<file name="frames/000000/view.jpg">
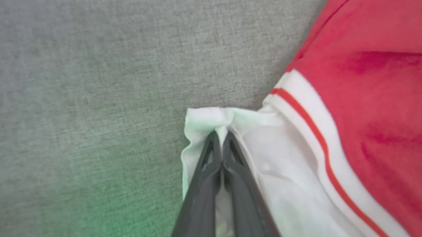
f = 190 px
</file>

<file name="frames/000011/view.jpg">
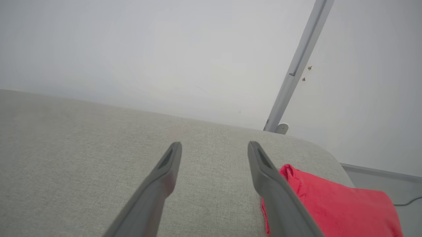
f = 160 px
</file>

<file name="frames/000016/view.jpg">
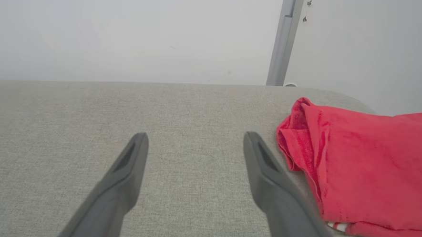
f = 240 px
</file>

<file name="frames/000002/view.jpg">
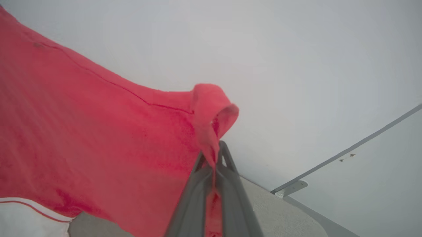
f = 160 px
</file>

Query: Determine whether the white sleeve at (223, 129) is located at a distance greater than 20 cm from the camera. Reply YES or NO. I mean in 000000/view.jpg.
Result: NO
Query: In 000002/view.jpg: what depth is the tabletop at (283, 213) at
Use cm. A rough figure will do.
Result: 42 cm
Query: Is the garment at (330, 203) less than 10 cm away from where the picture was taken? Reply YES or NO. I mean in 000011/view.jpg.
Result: NO
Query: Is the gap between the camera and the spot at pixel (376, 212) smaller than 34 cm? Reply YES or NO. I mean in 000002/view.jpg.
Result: NO
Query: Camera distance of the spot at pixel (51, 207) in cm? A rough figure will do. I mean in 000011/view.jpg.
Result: 21 cm
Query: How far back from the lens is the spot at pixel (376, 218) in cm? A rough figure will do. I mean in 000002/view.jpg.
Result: 67 cm
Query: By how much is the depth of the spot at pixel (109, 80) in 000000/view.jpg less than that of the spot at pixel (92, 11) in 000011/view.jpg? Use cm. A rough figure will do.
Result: 34 cm
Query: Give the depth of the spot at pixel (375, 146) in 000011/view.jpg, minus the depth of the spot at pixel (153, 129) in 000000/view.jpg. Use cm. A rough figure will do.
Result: 61 cm
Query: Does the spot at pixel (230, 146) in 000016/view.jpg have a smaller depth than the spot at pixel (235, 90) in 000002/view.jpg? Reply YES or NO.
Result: YES
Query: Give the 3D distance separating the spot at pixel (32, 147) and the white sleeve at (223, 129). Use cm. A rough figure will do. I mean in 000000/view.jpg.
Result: 9 cm
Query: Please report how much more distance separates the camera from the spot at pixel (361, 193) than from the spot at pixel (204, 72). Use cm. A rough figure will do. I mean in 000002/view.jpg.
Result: 17 cm
